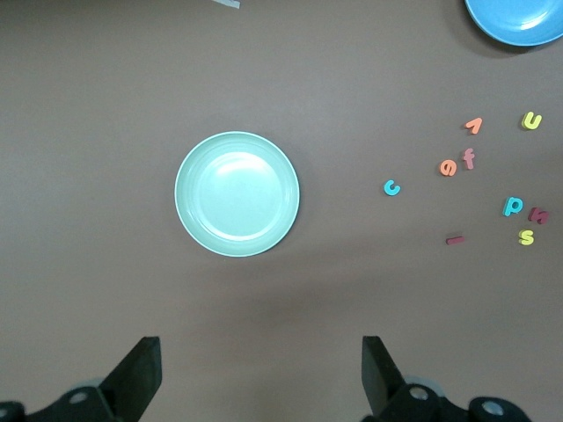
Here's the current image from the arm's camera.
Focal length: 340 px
The breadth of the pale mint-green round plate is about 0.195 m.
